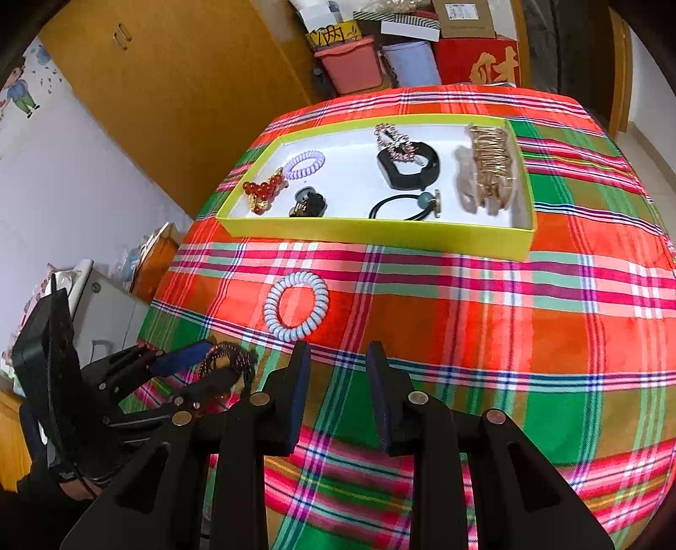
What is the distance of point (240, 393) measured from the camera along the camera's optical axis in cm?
17.3

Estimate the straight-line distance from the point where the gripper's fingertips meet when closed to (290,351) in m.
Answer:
0.058

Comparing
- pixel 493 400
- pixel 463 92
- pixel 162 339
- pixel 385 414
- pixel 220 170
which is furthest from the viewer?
pixel 220 170

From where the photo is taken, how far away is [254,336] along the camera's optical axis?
0.638 feet

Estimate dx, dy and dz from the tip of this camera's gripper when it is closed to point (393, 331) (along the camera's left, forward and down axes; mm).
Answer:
(-34, 28, -8)

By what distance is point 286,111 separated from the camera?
26.48 inches

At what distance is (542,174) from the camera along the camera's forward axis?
6.56 inches

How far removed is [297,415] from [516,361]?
0.123 meters

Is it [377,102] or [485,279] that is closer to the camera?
[485,279]

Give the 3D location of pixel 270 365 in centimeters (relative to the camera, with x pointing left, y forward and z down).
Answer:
(4.7, 17.6, 5.8)

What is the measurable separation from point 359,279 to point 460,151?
168 millimetres

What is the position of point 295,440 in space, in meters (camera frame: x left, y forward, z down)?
(0.013, 0.070, 0.049)

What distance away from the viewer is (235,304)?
0.717 ft

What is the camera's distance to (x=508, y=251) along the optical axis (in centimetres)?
14.1

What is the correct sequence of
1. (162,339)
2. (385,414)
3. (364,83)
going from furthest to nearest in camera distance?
(364,83) > (162,339) > (385,414)

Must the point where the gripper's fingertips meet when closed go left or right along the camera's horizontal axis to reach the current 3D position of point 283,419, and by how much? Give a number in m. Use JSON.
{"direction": "left", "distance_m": 0.018}

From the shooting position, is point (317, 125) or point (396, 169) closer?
point (396, 169)

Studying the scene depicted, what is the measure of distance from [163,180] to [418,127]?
3.734 feet

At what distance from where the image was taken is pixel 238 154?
82.2 cm

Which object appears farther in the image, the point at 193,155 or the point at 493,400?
the point at 193,155

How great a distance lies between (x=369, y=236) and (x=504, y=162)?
112mm

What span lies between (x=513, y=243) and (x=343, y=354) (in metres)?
0.129

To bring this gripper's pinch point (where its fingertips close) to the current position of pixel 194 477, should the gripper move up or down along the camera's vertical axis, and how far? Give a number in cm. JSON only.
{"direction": "down", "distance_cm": 1.8}

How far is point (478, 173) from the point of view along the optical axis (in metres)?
0.137

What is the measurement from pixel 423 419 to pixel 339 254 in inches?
5.89

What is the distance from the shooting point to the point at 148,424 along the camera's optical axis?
0.370 feet

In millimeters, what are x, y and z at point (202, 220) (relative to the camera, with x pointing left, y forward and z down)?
(187, 322, -90)
